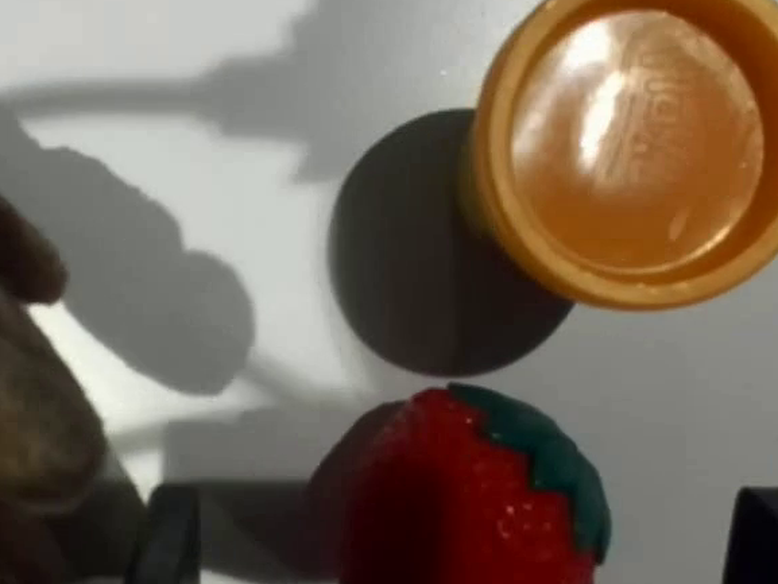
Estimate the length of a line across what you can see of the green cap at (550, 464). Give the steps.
Physical size ~ 3.2 cm
Endpoints: (489, 390), (609, 534)
Size in the image = sqrt((609 - 489)**2 + (534 - 390)**2) = 187 px
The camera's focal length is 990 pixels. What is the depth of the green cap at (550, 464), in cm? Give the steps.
Distance from the camera = focal length * physical size / size in the image = 990 * 3.2 / 187 = 16.9 cm
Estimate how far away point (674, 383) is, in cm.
20.4
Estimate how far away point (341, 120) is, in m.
0.198
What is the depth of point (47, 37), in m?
0.194
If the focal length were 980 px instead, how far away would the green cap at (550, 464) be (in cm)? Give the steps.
Distance from the camera = focal length * physical size / size in the image = 980 * 3.2 / 187 = 16.8 cm
